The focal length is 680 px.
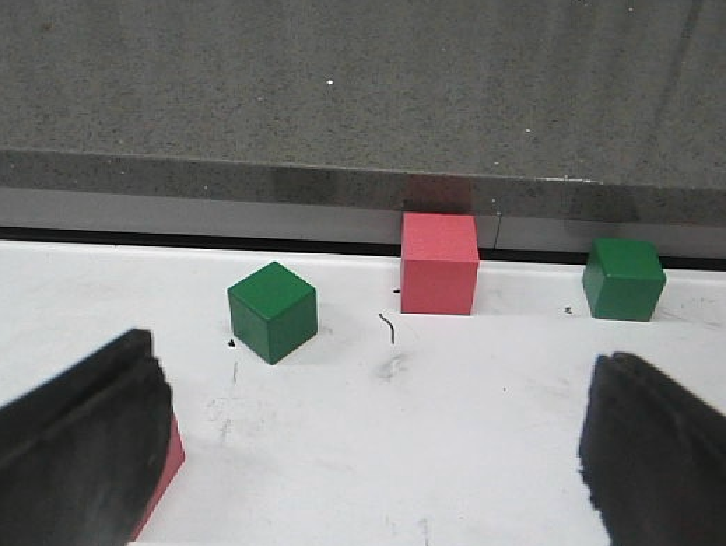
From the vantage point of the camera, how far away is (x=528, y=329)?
1.843ft

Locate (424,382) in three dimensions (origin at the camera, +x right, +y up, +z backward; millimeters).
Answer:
(46, -82, -519)

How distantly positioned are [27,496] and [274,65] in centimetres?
66.6

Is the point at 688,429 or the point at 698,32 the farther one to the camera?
the point at 698,32

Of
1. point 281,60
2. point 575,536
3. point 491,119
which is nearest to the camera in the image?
point 575,536

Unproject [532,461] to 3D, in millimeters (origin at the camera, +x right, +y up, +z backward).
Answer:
(115, -127, -471)

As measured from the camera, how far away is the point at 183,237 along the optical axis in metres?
0.636

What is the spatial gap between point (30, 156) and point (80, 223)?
0.258ft

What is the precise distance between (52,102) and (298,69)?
0.230m

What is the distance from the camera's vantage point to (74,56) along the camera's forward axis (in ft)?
2.284

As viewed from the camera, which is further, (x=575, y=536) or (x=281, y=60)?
(x=281, y=60)

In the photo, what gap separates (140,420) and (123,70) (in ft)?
2.128

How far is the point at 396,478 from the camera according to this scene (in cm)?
45.9

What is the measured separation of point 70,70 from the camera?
2.208 feet

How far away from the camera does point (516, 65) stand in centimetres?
71.5

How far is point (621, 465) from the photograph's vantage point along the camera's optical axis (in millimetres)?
100

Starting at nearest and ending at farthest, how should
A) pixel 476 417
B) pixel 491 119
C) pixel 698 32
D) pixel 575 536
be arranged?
pixel 575 536
pixel 476 417
pixel 491 119
pixel 698 32

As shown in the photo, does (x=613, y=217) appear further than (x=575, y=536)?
Yes

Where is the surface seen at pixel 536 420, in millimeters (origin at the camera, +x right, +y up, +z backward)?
(124, -105, -495)

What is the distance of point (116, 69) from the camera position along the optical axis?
67.8 cm

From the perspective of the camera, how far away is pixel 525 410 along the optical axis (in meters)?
0.501

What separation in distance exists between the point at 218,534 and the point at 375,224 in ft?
0.937

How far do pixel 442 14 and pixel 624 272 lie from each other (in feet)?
1.406
